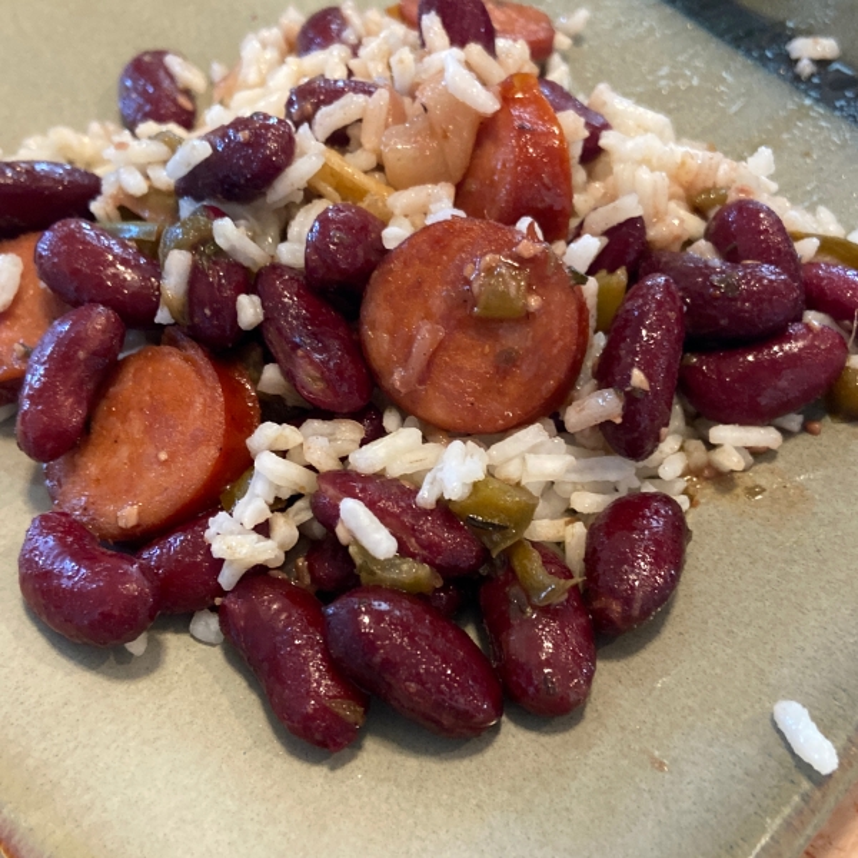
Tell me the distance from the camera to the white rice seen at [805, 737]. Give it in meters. 0.113 m
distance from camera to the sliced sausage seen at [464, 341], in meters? 0.128 m
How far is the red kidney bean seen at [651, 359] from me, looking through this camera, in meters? 0.123 m
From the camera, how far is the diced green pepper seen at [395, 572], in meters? 0.118 m
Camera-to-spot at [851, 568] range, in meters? 0.125 m
